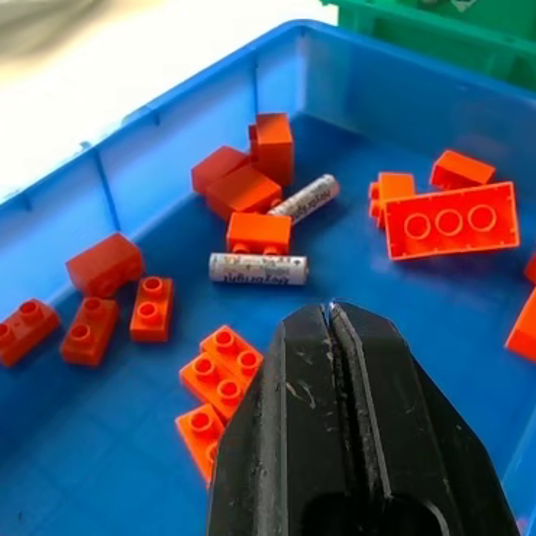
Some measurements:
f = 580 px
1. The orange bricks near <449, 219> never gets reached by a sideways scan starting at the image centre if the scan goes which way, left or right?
Left
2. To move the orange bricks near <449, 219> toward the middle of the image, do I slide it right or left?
Left
